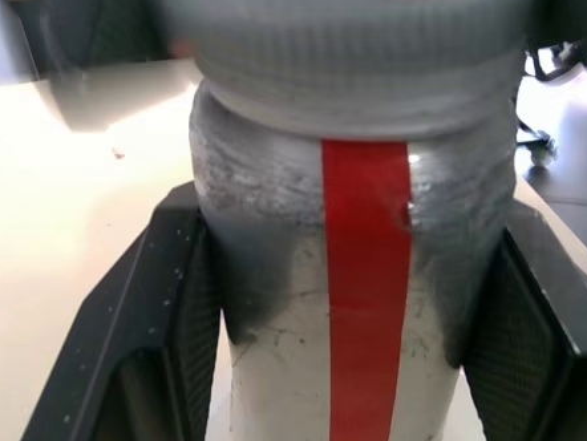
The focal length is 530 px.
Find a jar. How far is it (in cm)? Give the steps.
Pixel: (348, 300)
Edge pixels: (198, 193), (511, 193)
Apparent size = 511 − 198 = 313 px
Real size ≈ 4.0 cm
Depth = focal length × real size / apparent size = 530 × 4.0 / 313 = 6.8 cm
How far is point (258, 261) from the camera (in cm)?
6.6
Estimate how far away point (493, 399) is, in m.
0.073
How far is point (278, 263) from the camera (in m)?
0.065
